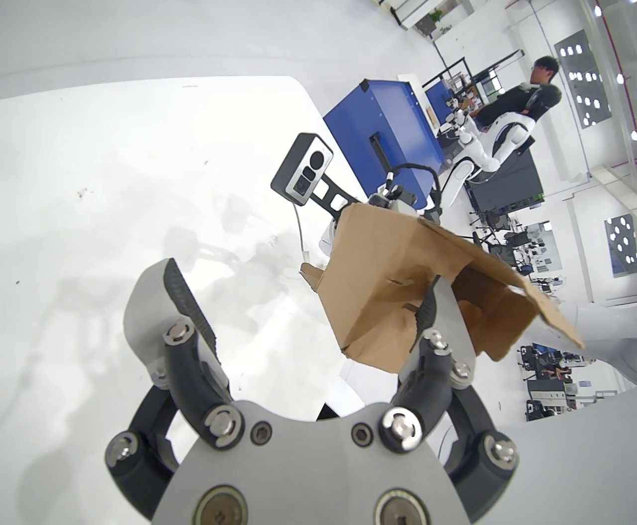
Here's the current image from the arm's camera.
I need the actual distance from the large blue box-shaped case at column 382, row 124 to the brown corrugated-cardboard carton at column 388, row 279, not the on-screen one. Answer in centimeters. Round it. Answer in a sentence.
As the crow flies, the large blue box-shaped case at column 382, row 124 to the brown corrugated-cardboard carton at column 388, row 279 is 72 cm.

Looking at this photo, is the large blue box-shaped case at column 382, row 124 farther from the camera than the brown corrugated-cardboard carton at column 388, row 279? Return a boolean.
True

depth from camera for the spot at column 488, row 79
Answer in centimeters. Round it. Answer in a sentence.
Seen from the camera, the spot at column 488, row 79 lies at a depth of 404 cm.

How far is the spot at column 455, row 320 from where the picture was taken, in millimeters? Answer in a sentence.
Relative to the camera, the spot at column 455, row 320 sits at a depth of 94 mm.

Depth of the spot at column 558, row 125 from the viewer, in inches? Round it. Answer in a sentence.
The distance from the camera to the spot at column 558, row 125 is 178 in.

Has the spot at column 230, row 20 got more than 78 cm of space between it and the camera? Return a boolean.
True

